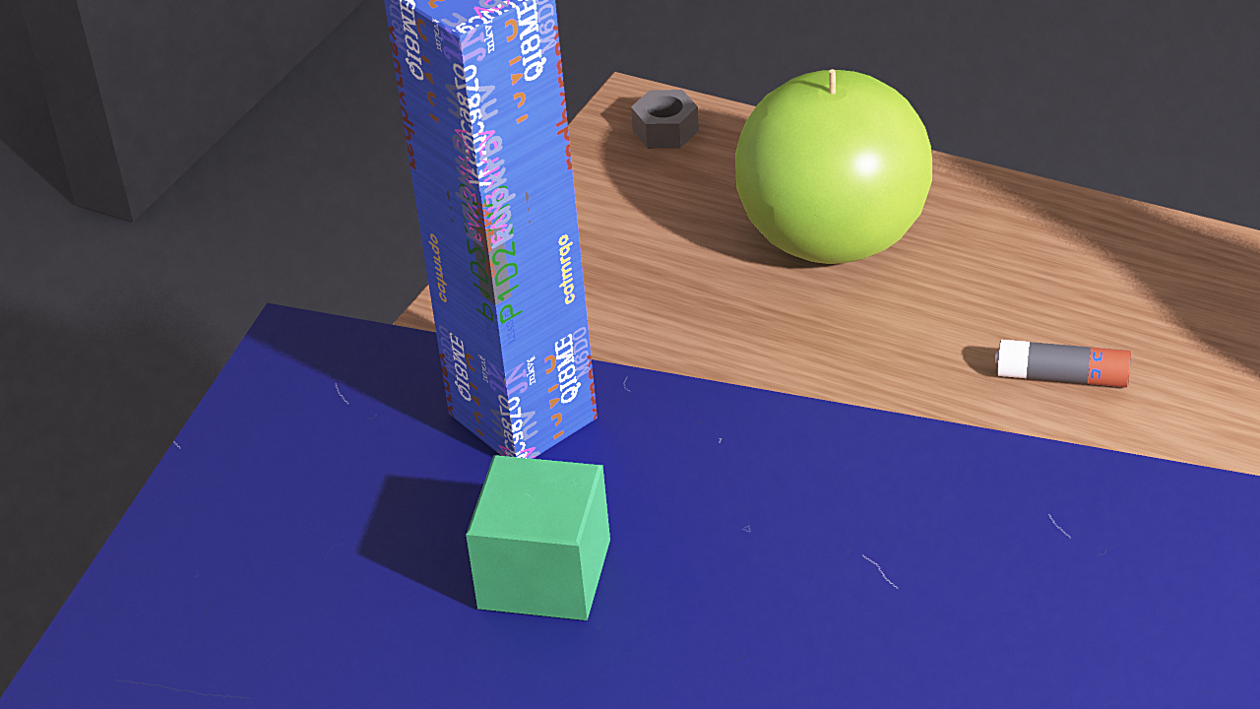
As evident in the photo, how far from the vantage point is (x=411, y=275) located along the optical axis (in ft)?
6.951

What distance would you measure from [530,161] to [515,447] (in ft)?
0.408

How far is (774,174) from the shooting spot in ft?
3.123

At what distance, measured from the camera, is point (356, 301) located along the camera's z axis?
2.096 meters

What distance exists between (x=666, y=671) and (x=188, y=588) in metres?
0.181

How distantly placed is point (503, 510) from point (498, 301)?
0.249 feet

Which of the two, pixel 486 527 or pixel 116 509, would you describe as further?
pixel 116 509

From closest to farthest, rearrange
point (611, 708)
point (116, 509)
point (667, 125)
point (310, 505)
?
point (611, 708) → point (310, 505) → point (667, 125) → point (116, 509)

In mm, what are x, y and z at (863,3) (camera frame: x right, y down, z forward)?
(234, -351, 2396)

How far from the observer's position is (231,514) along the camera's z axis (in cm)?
90.3

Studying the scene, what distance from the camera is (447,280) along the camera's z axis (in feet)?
2.881

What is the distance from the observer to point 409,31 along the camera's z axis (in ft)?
2.648

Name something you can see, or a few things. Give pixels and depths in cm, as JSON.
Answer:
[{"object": "block", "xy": [538, 537], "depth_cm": 82.7}, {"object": "nut", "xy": [664, 118], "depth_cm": 105.5}]

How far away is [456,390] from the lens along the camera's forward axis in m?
0.920

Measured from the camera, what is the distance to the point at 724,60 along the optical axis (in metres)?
2.337

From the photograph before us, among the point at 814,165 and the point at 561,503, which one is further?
the point at 814,165

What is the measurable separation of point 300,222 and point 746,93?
0.445m

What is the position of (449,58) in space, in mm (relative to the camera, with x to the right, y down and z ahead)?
(-60, -98, 794)
